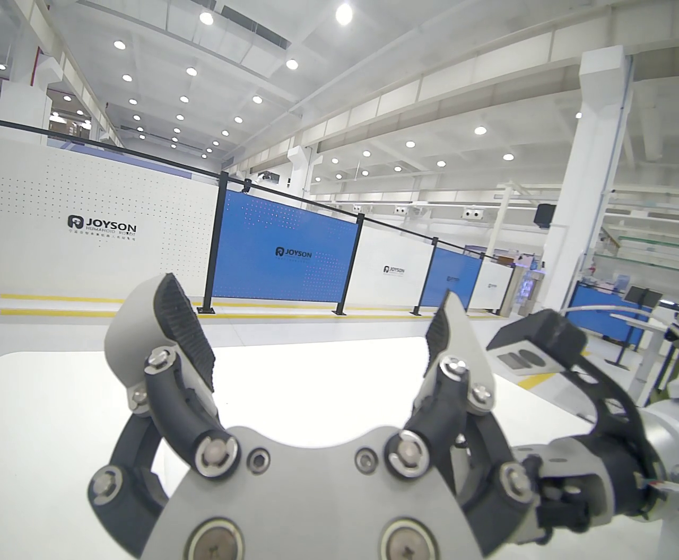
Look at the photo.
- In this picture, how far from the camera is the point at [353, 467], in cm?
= 7.1
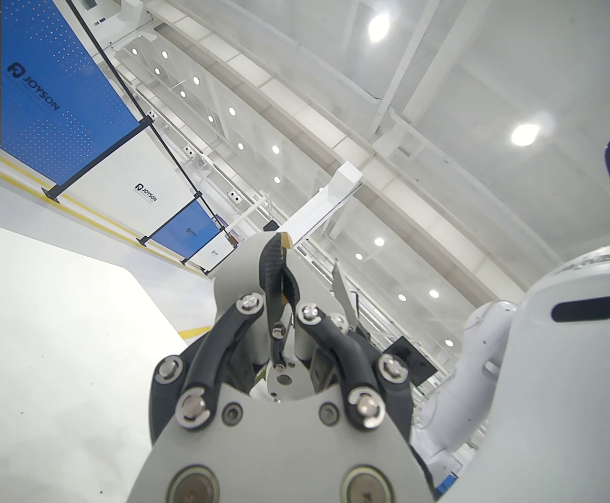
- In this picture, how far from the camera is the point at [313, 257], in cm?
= 720.9
